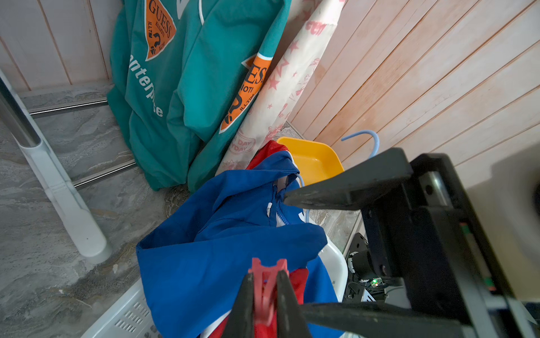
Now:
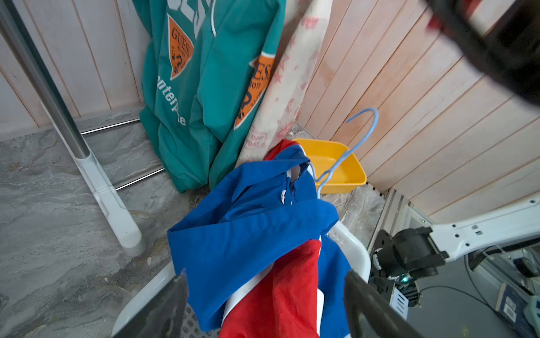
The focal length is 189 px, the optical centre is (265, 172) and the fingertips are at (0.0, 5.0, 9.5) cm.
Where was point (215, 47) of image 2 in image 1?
[202, 37]
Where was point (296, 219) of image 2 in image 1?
[285, 245]
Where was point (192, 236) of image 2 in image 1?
[165, 255]
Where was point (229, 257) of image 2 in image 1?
[207, 284]
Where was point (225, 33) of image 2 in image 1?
[216, 22]
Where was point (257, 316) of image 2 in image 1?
out of view
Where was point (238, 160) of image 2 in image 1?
[221, 163]
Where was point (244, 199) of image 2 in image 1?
[226, 210]
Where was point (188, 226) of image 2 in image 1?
[160, 241]
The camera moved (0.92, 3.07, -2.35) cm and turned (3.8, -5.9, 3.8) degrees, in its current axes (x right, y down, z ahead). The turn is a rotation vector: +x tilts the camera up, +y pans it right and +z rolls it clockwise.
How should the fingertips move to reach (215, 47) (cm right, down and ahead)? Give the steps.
In image 1: (202, 37)
Lens distortion: small
With the camera's turn undone = (202, 37) rotated by (-3.8, 5.9, -3.8) degrees = (217, 62)
Shift in y = 62 − 47 = 15 px
Pixels from centre = 62 − 172 = -110 px
Depth = (focal length × move down − pixels from centre × move ahead) ÷ shift = (189 × 3.07 − (-110) × (-2.35)) ÷ 15 = (580.23 − 258.5) ÷ 15 = 321.73 ÷ 15 = 21.4 cm
Right of the camera ≈ -5.6 cm
Down from the camera ≈ -13.2 cm
Offset = (right, down, depth) − fingertips = (-5.6, -13.2, 21.4) − (0.0, 5.0, 9.5) = (-5.6, -18.2, 11.9) cm
Between the fingers? no
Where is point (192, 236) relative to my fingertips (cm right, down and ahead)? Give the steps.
In image 1: (165, 255)
Lens distortion: small
With the camera's turn undone = (165, 255) rotated by (-3.8, 5.9, -3.8) degrees = (192, 272)
Shift in y = 272 − 236 = 36 px
Pixels from centre = 272 − 172 = 100 px
Depth = (focal length × move down − pixels from centre × move ahead) ÷ shift = (189 × 3.07 − 100 × (-2.35)) ÷ 36 = (580.23 − (-235)) ÷ 36 = 815.23 ÷ 36 = 22.6 cm
Right of the camera ≈ -8.7 cm
Down from the camera ≈ 7.1 cm
Offset = (right, down, depth) − fingertips = (-8.7, 7.1, 22.6) − (0.0, 5.0, 9.5) = (-8.7, 2.1, 13.1) cm
Between the fingers? no
